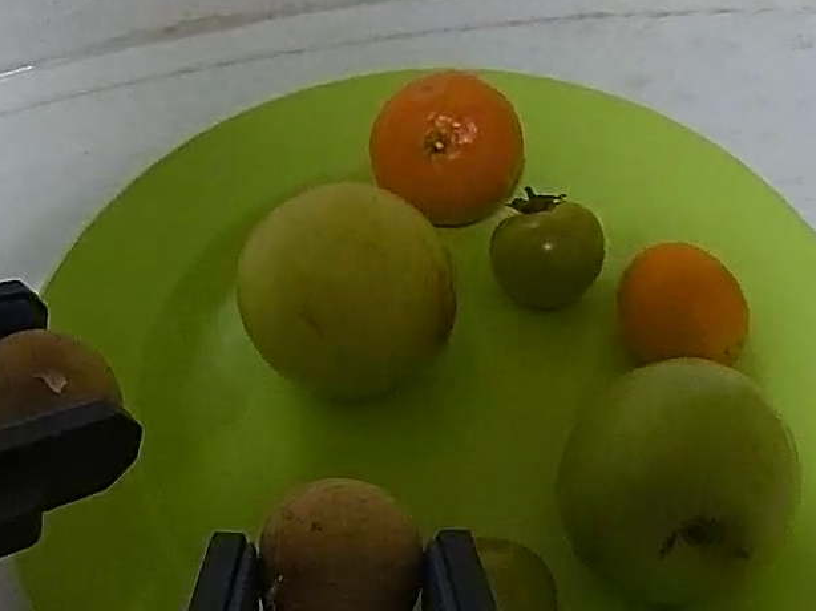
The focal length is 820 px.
Placing a thin print of this photo face up on a lightbox and looking down, which side would the small green tomato near (x=546, y=250) appear on: left or right?
=> right
To drag a selection box from the center of the small green tomato near (x=546, y=250) to the center of the small green fruit near (x=521, y=577) in top-origin pixel coordinates, would the y displacement be negative or positive?
=> positive
